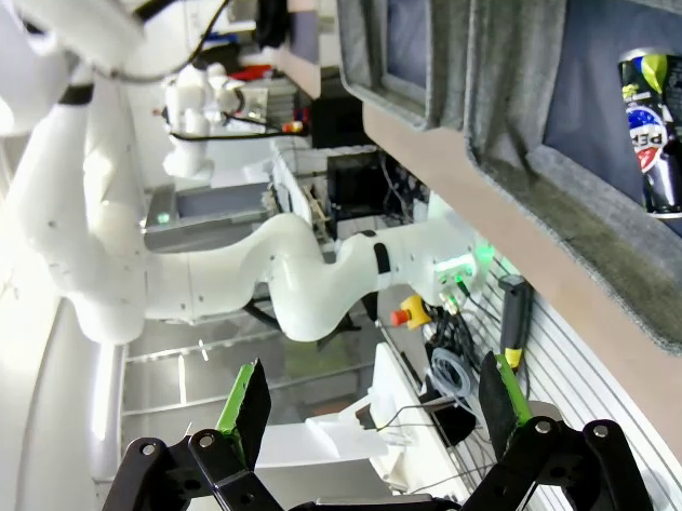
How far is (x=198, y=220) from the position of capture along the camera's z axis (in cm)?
510.6

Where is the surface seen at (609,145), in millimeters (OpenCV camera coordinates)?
(220, -92, 265)

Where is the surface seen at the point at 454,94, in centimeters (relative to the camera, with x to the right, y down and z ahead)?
(13.0, -18.6, 42.0)

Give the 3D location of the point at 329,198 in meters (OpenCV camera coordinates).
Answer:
(-0.082, -0.395, 2.718)

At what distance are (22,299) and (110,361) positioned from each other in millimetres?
1318

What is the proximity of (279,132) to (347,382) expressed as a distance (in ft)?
8.323

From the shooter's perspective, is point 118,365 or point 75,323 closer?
point 75,323

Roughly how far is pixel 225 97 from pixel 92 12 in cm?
178.9

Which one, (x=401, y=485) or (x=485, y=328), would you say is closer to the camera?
(x=485, y=328)

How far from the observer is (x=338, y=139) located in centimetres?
176.5

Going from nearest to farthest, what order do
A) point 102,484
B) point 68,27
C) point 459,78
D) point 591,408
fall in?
point 68,27
point 459,78
point 591,408
point 102,484

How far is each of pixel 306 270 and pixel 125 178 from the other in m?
5.011

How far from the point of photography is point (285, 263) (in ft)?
2.183

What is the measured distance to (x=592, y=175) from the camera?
289 millimetres

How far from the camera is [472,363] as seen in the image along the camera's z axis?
2.549 ft

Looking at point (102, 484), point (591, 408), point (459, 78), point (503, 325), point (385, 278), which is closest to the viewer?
point (459, 78)

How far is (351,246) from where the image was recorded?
70.2 cm

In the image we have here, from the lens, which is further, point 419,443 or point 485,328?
point 419,443

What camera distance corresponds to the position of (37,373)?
70.25 inches

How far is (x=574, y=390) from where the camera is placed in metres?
0.521

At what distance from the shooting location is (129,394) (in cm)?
285.6

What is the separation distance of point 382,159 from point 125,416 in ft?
9.188

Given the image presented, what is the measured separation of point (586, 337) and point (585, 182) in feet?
0.497
